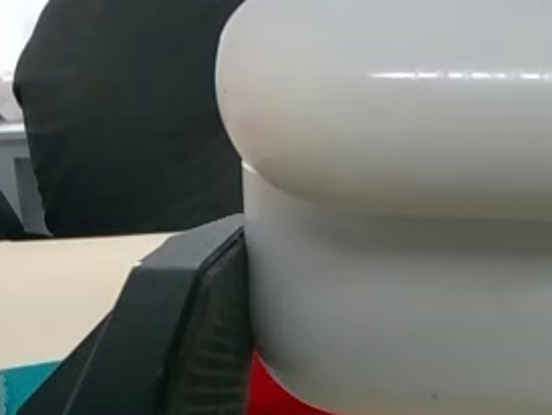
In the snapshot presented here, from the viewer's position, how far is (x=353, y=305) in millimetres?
86

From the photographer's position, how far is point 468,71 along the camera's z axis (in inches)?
2.82

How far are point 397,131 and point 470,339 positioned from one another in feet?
0.088

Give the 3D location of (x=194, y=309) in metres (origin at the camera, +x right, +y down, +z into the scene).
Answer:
(-0.008, 0.010, 0.077)

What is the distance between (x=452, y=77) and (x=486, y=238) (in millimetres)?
19

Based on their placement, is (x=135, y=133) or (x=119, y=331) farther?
(x=135, y=133)

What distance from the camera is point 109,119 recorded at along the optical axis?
0.961 meters

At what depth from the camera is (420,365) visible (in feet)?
0.286

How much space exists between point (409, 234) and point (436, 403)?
2.1cm

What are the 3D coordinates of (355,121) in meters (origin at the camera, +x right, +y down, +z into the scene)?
(0.007, -0.008, 0.073)

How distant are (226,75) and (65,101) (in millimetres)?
932

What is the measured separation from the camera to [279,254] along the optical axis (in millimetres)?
87

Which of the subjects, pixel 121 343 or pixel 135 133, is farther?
pixel 135 133

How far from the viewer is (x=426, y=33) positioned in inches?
2.93

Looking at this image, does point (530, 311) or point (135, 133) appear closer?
point (530, 311)

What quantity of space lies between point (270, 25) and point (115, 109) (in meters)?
0.905

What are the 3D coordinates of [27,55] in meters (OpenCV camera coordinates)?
(-0.297, -0.185, 1.010)

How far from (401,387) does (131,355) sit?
33 millimetres

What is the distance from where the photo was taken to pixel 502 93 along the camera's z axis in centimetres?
7.1

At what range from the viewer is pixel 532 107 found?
0.070 m

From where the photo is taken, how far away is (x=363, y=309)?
8.6 cm
